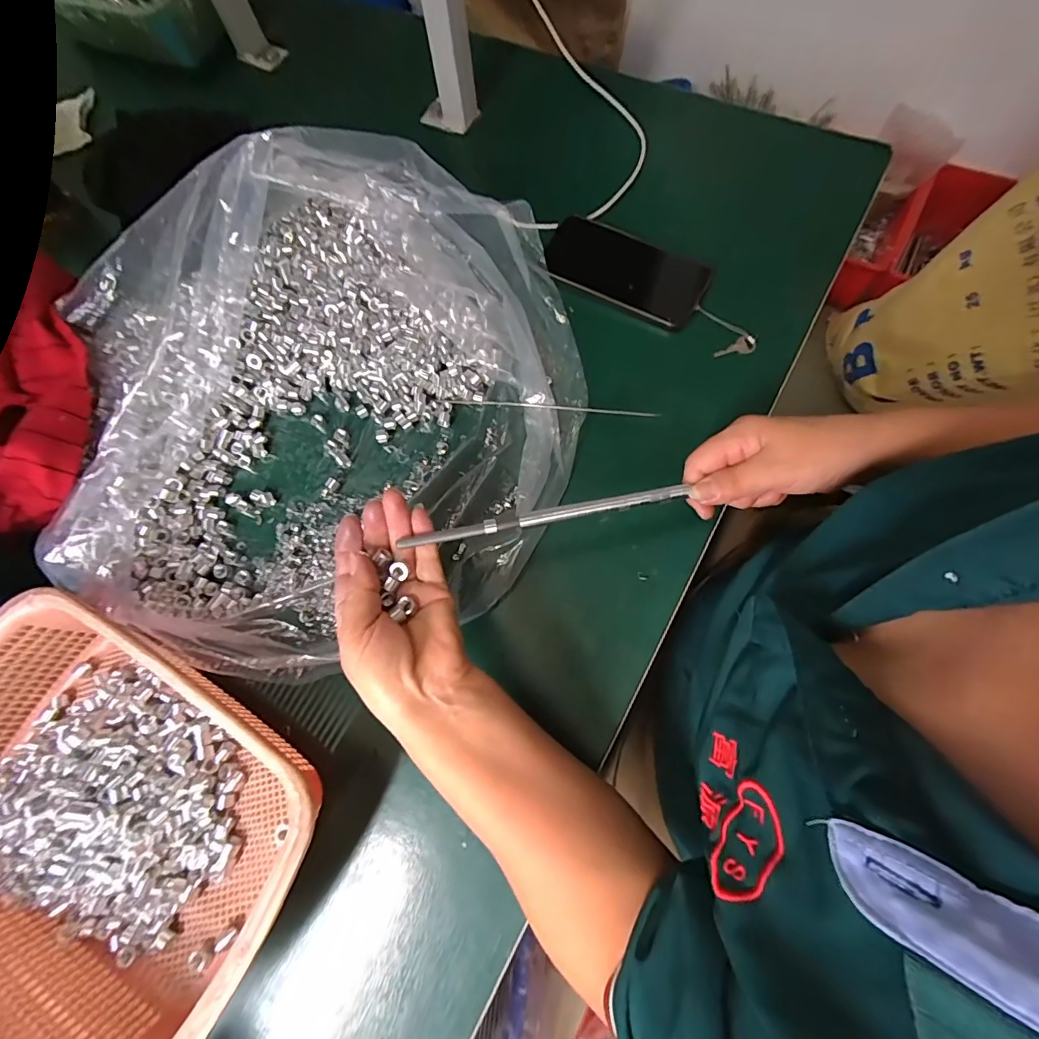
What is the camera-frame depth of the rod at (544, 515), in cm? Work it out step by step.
Edges: (397, 542), (690, 489)
Actual size across the view ≈ 21.4 cm
Size in the image = √((690 − 397)² + (542 − 489)²) = 298 px
Focal length ≈ 470 px
Distance = focal length × actual size / size in the image = 470 × 21.4 / 298 = 33.8 cm
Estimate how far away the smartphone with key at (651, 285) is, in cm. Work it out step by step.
Edges: (549, 239), (756, 338)
Actual size across the view ≈ 22.4 cm
Size in the image = √((756 − 549)² + (338 − 239)²) = 229 px
Distance = focal length × actual size / size in the image = 470 × 22.4 / 229 = 46.0 cm
